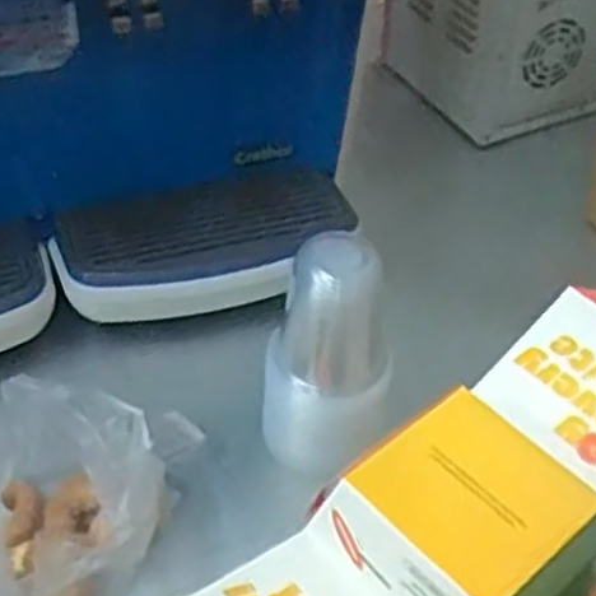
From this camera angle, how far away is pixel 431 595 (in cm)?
43.3

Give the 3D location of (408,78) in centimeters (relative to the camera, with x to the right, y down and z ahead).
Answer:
(13.4, -26.8, 114.6)

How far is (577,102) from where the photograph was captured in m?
1.052

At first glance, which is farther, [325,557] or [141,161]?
[141,161]

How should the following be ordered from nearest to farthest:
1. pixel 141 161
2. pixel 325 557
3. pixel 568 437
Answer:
pixel 325 557, pixel 568 437, pixel 141 161

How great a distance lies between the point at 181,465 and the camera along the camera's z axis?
0.701 meters

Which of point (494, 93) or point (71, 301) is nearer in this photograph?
point (71, 301)

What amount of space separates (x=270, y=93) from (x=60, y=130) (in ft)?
0.638

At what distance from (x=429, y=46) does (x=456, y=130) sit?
0.414 feet

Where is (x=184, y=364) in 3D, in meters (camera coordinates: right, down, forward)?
(-0.098, 0.057, 0.809)

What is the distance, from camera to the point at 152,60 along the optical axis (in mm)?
762

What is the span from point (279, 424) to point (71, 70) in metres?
0.326

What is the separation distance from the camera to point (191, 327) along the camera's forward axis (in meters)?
0.793

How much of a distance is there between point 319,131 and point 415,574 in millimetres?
505

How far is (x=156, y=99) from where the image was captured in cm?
84.1

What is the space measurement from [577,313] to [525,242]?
0.442 metres

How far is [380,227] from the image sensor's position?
1.045 m

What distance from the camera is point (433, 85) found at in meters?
1.097

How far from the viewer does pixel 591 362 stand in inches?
21.19

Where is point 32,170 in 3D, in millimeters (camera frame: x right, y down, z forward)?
(-256, -123, 890)

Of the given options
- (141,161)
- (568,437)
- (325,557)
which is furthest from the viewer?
(141,161)

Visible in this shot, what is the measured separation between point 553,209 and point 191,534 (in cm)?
51.7

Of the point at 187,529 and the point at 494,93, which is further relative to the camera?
the point at 494,93
